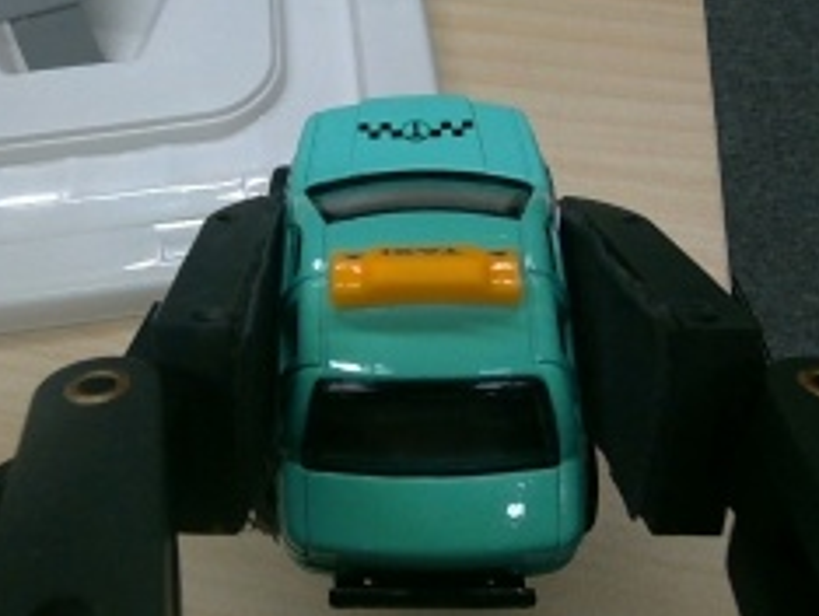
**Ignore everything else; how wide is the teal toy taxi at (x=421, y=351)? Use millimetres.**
It measures about 33 millimetres.

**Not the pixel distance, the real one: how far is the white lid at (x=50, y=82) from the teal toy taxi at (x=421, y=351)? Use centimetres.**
~12.9 centimetres

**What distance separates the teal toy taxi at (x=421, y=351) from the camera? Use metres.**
0.082 metres from the camera.

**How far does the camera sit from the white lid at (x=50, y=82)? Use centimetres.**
About 17.6 centimetres.

